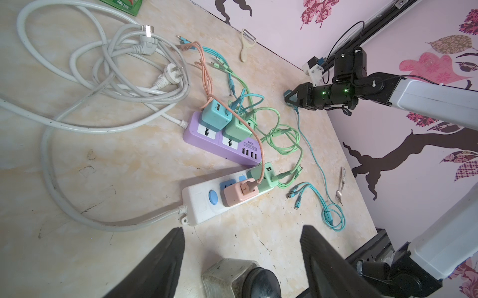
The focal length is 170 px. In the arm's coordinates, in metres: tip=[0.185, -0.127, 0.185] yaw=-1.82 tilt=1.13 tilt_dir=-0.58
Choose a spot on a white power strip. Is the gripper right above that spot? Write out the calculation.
White power strip: at (199, 204)
Where the gripper would land: (164, 247)
Gap right in the picture ≈ 0.030 m
Gap up in the picture ≈ 0.049 m
Picture right, in the arm's axes = (cos(yaw), sin(yaw)) = (cos(-1.82), sin(-1.82)) = (-0.247, -0.969)
Picture up, in the arm's axes = (-sin(yaw), cos(yaw)) = (0.969, -0.247)
Move = gap right × picture right + gap up × picture up = 0.030 × (-0.247, -0.969) + 0.049 × (0.969, -0.247) = (0.040, -0.041) m
New position = tip + move = (0.185, -0.127) + (0.040, -0.041) = (0.225, -0.168) m
Distance to move = √(0.040² + (-0.041)²) = 0.057 m
Lined up (within 0.02 m)? 0.057 ≥ 0.02, so no
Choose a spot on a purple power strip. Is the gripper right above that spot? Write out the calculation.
Purple power strip: at (227, 153)
Where the gripper would land: (164, 247)
Gap right in the picture ≈ 0.078 m
Gap up in the picture ≈ 0.144 m
Picture right, in the arm's axes = (cos(yaw), sin(yaw)) = (cos(-1.82), sin(-1.82)) = (-0.247, -0.969)
Picture up, in the arm's axes = (-sin(yaw), cos(yaw)) = (0.969, -0.247)
Move = gap right × picture right + gap up × picture up = 0.078 × (-0.247, -0.969) + 0.144 × (0.969, -0.247) = (0.120, -0.111) m
New position = tip + move = (0.185, -0.127) + (0.120, -0.111) = (0.305, -0.238) m
Distance to move = √(0.120² + (-0.111)²) = 0.163 m
Lined up (within 0.02 m)? 0.163 ≥ 0.02, so no
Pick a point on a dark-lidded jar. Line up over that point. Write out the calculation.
Dark-lidded jar: at (233, 279)
Where the gripper would land: (164, 247)
Gap right in the picture ≈ 0.060 m
Gap up in the picture ≈ -0.029 m
Picture right, in the arm's axes = (cos(yaw), sin(yaw)) = (cos(-1.82), sin(-1.82)) = (-0.247, -0.969)
Picture up, in the arm's axes = (-sin(yaw), cos(yaw)) = (0.969, -0.247)
Move = gap right × picture right + gap up × picture up = 0.060 × (-0.247, -0.969) + (-0.029) × (0.969, -0.247) = (-0.043, -0.051) m
New position = tip + move = (0.185, -0.127) + (-0.043, -0.051) = (0.142, -0.178) m
Distance to move = √((-0.043)² + (-0.051)²) = 0.067 m
Lined up before moving (within 0.02 m)? 0.067 ≥ 0.02, so no
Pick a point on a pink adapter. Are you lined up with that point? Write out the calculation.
Pink adapter: at (239, 193)
Where the gripper would land: (164, 247)
Gap right in the picture ≈ 0.071 m
Gap up in the picture ≈ 0.059 m
Picture right, in the arm's axes = (cos(yaw), sin(yaw)) = (cos(-1.82), sin(-1.82)) = (-0.247, -0.969)
Picture up, in the arm's axes = (-sin(yaw), cos(yaw)) = (0.969, -0.247)
Move = gap right × picture right + gap up × picture up = 0.071 × (-0.247, -0.969) + 0.059 × (0.969, -0.247) = (0.040, -0.083) m
New position = tip + move = (0.185, -0.127) + (0.040, -0.083) = (0.225, -0.210) m
Distance to move = √(0.040² + (-0.083)²) = 0.092 m
Lined up (within 0.02 m)? 0.092 ≥ 0.02, so no
